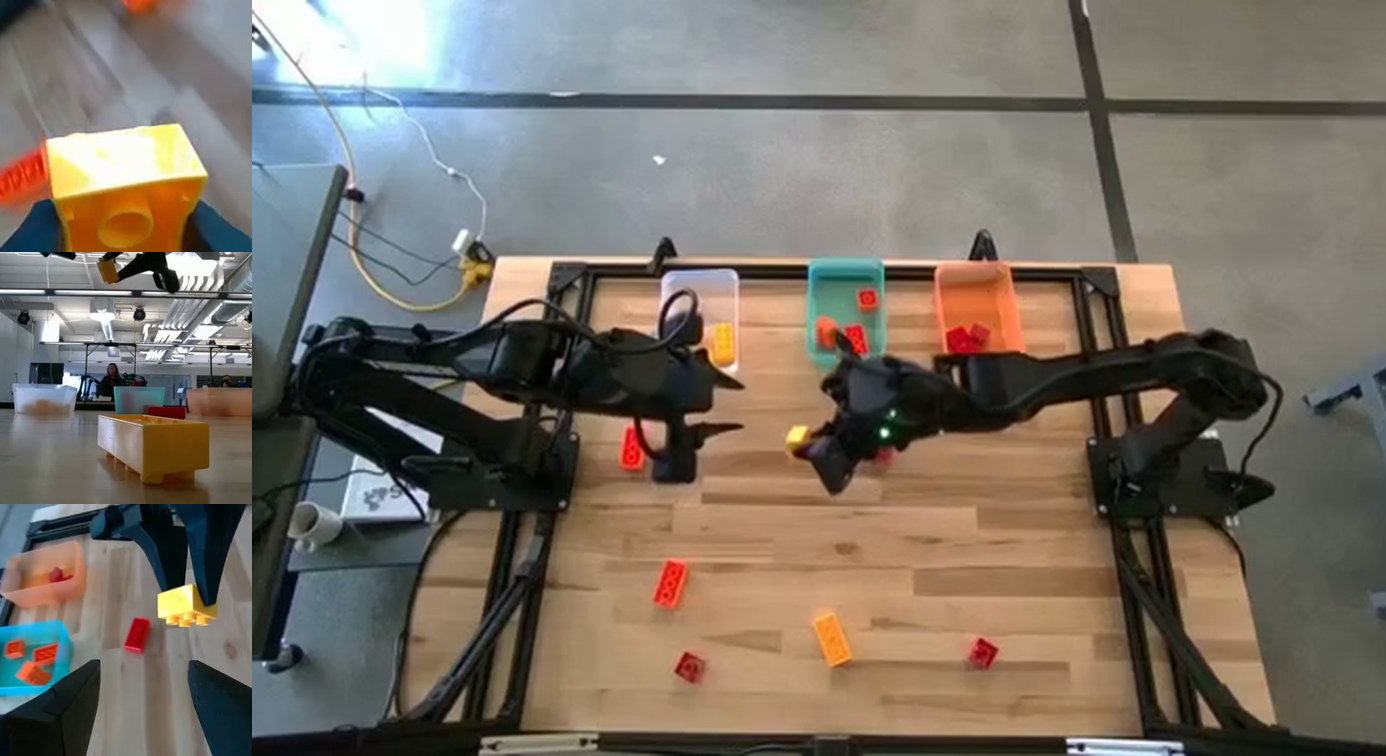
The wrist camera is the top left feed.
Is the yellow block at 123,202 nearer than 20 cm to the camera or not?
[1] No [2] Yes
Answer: [2]
